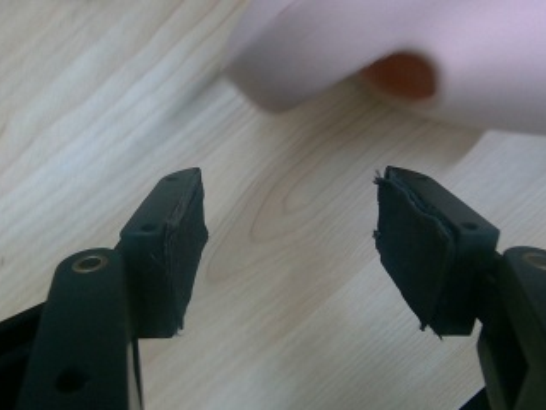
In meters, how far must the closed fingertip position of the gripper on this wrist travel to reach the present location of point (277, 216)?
0.072

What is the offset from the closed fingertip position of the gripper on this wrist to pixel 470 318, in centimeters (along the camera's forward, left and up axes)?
(-2.9, -3.6, -1.9)

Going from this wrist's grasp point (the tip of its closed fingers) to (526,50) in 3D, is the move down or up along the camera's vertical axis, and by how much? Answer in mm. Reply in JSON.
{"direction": "up", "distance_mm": 49}

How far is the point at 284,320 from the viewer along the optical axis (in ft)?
0.597

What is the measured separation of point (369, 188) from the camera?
0.184m

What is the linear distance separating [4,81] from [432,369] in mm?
261

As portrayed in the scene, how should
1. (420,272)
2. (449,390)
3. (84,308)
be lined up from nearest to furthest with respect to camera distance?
(84,308)
(420,272)
(449,390)

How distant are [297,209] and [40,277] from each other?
0.440 ft

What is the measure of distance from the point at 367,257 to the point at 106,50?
169mm

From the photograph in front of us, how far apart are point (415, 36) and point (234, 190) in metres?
0.109

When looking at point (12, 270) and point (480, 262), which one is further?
point (12, 270)

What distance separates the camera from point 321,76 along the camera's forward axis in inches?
4.27

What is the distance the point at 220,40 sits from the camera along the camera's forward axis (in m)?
0.187

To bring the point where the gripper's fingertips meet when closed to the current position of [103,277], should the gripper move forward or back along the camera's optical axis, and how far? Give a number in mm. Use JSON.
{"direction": "back", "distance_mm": 42}

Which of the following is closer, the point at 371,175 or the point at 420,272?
the point at 420,272

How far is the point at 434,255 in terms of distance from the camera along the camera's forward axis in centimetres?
8.3

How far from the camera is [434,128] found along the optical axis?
0.185m

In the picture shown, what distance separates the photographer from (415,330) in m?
0.181

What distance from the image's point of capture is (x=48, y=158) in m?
0.185

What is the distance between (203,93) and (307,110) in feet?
0.175

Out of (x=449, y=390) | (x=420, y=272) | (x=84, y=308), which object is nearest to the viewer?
(x=84, y=308)

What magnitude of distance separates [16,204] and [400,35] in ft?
0.627

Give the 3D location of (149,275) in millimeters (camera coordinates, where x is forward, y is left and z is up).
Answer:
(79, 27, -15)

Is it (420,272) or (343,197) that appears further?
(343,197)

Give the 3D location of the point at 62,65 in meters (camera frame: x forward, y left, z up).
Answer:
(0.187, 0.109, 0.072)

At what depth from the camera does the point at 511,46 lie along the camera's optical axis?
10.1cm

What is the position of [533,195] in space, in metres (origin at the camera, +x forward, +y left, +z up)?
(0.183, -0.129, 0.005)
